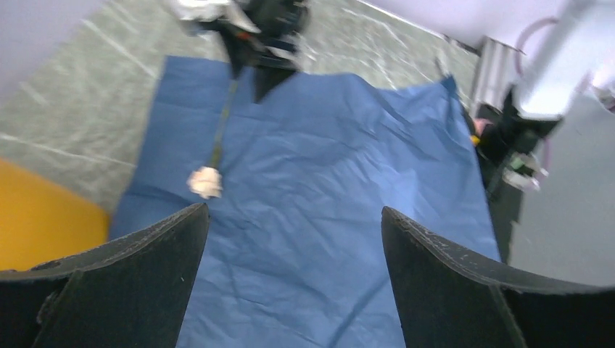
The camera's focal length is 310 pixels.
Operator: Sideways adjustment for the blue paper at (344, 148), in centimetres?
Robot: right: 6.7
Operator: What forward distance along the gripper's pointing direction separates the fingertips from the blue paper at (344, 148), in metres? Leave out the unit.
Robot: 0.286
